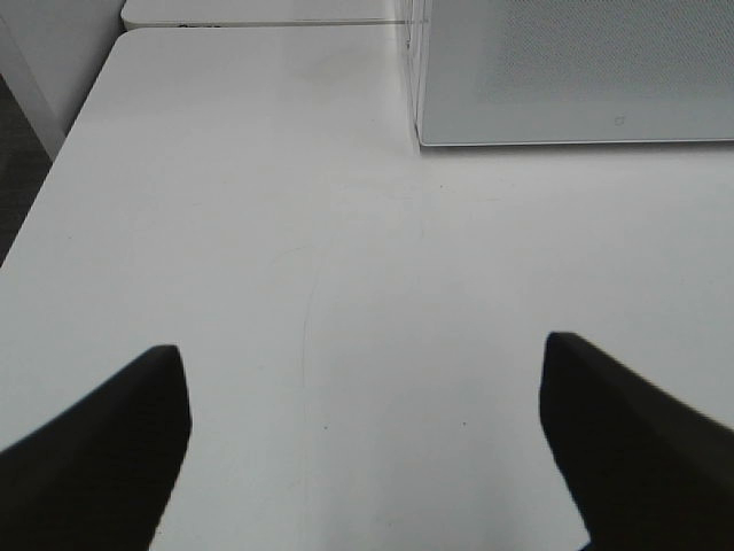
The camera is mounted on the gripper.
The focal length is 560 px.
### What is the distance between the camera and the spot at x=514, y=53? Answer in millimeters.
Depth: 454 millimeters.

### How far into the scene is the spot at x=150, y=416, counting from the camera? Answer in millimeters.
I'd say 102 millimeters.

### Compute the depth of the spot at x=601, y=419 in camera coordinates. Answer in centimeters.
It's 9.6 centimeters away.

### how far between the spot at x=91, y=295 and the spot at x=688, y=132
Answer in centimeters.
~53.1 centimeters

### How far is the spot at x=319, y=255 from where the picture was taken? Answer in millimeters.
I'd estimate 465 millimeters.

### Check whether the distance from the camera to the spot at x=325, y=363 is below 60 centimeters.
yes

